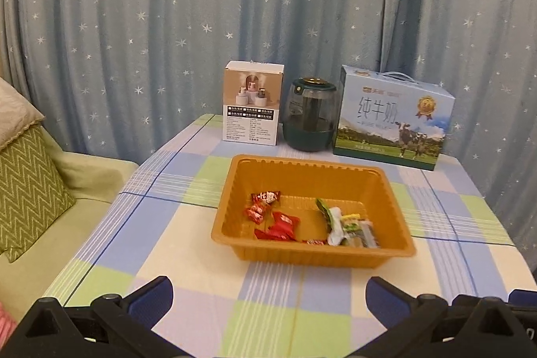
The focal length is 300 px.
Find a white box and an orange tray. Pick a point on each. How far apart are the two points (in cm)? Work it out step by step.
White box: pixel (252, 86), depth ≈ 63.9 cm
Orange tray: pixel (359, 189), depth ≈ 53.2 cm
Offset across the image ≈ 32.2 cm
Depth offset = 63.9 − 53.2 = 10.7 cm
Distance = √(offset across the image² + depth offset²) = √(32.2² + 10.7²) = 33.9 cm
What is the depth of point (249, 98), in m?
0.657
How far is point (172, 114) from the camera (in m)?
0.967
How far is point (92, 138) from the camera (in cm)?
105.5
